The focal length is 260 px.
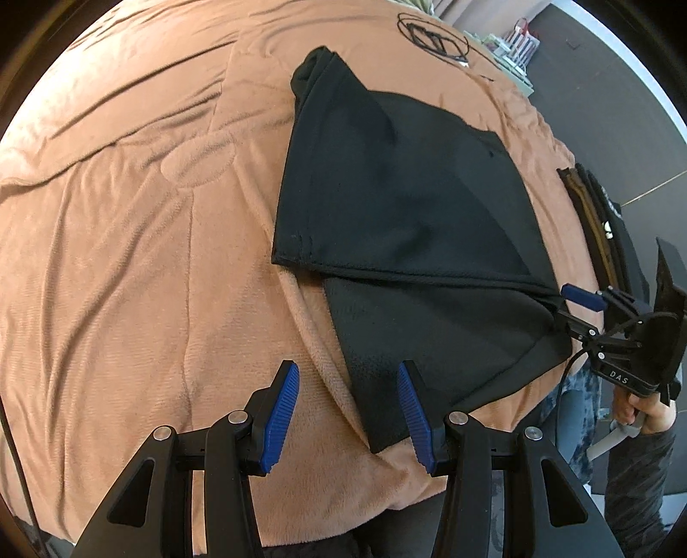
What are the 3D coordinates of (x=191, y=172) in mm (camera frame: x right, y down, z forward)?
(-102, -82, 139)

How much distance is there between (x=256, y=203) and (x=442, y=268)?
0.415ft

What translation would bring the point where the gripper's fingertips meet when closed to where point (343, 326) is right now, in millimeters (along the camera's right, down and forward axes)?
(-1, -18, 11)

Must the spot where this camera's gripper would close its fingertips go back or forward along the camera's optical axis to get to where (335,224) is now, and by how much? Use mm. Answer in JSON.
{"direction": "forward", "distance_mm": 21}

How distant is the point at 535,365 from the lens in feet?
0.584

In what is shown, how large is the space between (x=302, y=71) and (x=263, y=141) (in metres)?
0.099

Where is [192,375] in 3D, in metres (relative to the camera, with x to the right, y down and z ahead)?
(-0.077, 0.040, 0.113)

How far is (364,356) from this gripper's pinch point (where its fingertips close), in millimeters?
13

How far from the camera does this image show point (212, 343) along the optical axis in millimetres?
121

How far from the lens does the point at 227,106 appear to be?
0.162m

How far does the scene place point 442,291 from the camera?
166 mm

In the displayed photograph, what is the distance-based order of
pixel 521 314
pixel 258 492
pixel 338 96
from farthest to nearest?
pixel 521 314
pixel 338 96
pixel 258 492

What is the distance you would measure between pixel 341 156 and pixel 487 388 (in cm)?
19.0

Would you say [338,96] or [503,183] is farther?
[503,183]

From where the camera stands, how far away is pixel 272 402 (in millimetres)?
83

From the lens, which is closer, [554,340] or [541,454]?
[541,454]

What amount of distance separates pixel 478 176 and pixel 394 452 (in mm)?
251

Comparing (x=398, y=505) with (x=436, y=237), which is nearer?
(x=398, y=505)

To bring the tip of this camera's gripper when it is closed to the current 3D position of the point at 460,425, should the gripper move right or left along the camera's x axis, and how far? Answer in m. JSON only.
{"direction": "right", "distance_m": 0.036}

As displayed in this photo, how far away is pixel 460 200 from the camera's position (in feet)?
0.645

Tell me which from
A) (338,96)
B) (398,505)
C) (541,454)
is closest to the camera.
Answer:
(541,454)

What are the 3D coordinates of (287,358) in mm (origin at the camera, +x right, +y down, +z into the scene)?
(-30, 32, 132)

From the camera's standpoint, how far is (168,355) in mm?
111

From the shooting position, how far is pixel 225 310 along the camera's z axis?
0.128m

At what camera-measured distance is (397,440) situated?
0.129 m

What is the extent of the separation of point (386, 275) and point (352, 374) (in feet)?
0.197

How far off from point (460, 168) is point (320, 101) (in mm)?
140
